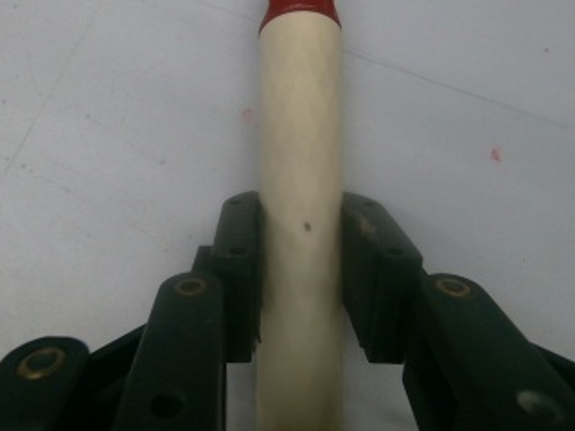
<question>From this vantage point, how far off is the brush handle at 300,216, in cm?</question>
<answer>Looks like 8.7 centimeters.</answer>
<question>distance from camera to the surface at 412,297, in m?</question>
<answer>I'd estimate 0.074 meters.</answer>
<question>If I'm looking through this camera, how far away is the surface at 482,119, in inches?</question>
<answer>Maybe 4.9 inches.</answer>
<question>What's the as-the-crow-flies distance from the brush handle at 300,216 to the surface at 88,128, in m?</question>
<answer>roughly 0.076 meters</answer>
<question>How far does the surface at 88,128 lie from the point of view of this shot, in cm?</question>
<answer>Looks like 11.8 centimeters.</answer>
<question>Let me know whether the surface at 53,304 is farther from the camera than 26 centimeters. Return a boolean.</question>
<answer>False</answer>
